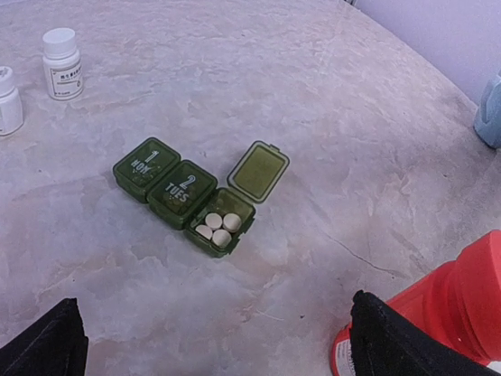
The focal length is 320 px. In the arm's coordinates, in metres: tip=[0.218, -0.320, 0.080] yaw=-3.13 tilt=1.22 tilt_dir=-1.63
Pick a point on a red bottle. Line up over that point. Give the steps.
Red bottle: pixel (453, 304)
Where the gripper would land: (189, 352)
Gap right in the picture: about 0.088 m
Gap up in the picture: about -0.008 m (measured parallel to the ground, though from here the point appears above the landing spot)
Picture right, in the arm's axes = (cos(yaw), sin(yaw)) = (cos(-3.13), sin(-3.13)) = (-1.000, -0.012)
Picture up, in the arm's axes = (-sin(yaw), cos(yaw)) = (0.012, -1.000)
Move = gap right * picture right + gap up * picture up = 0.088 * (-1.000, -0.012) + (-0.008) * (0.012, -1.000) = (-0.088, 0.007) m
New position = tip + move = (0.218, -0.320) + (-0.088, 0.007) = (0.130, -0.313) m
Length of the move = sqrt((-0.088)^2 + 0.007^2) = 0.088 m
Already lined up (within 0.02 m)? 0.088 >= 0.02, so no
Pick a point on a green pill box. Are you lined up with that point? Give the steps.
Green pill box: pixel (180, 192)
Where the gripper would land: (189, 352)
Gap right in the picture: about -0.010 m
Gap up in the picture: about 0.088 m
Picture right, in the arm's axes = (cos(yaw), sin(yaw)) = (cos(-3.13), sin(-3.13)) = (-1.000, -0.012)
Picture up, in the arm's axes = (-sin(yaw), cos(yaw)) = (0.012, -1.000)
Move = gap right * picture right + gap up * picture up = -0.010 * (-1.000, -0.012) + 0.088 * (0.012, -1.000) = (0.011, -0.088) m
New position = tip + move = (0.218, -0.320) + (0.011, -0.088) = (0.229, -0.408) m
Length of the move = sqrt(0.011^2 + (-0.088)^2) = 0.089 m
Lined up (within 0.02 m)? 0.089 >= 0.02, so no
